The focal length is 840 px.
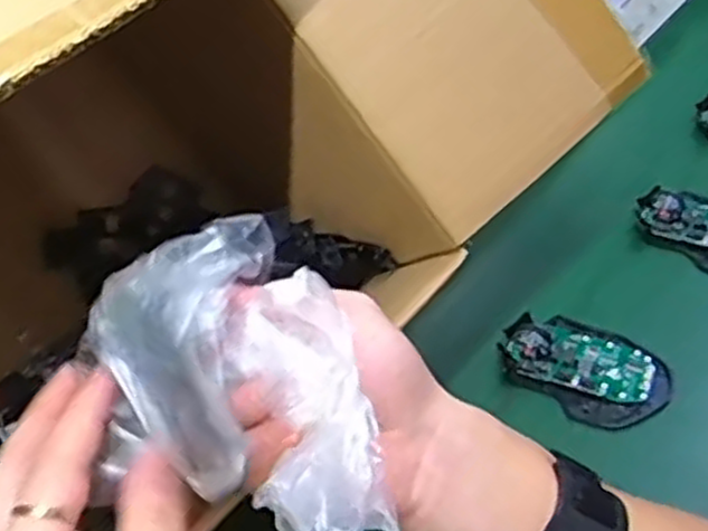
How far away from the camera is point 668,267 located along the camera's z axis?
63.3 centimetres

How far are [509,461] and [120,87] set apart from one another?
0.396 m

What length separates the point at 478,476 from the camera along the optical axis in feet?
1.153

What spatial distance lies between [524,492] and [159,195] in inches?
14.21

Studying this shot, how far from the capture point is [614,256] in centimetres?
66.5

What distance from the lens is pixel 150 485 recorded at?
31.9cm

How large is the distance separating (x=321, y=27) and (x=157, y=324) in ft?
0.738

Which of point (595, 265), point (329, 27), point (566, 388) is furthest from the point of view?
point (595, 265)

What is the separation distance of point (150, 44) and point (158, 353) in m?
0.355

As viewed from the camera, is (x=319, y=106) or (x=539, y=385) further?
(x=539, y=385)

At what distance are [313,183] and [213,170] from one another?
110 millimetres

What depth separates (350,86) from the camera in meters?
0.460

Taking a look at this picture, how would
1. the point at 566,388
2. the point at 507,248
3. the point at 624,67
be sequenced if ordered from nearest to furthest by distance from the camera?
1. the point at 624,67
2. the point at 566,388
3. the point at 507,248

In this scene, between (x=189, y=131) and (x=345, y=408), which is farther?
(x=189, y=131)

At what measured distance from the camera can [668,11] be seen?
856 mm

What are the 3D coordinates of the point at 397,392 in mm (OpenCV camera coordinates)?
(18, 52, 345)

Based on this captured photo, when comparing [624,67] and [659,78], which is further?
[659,78]

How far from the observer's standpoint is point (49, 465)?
31.0 cm

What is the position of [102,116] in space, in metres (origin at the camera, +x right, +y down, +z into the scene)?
(-0.177, -0.105, 0.607)

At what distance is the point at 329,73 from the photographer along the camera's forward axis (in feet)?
1.505

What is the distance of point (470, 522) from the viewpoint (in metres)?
0.349

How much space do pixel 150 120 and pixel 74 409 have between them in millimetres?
331

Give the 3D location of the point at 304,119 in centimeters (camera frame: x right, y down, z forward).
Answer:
(-2.9, -8.7, 50.3)
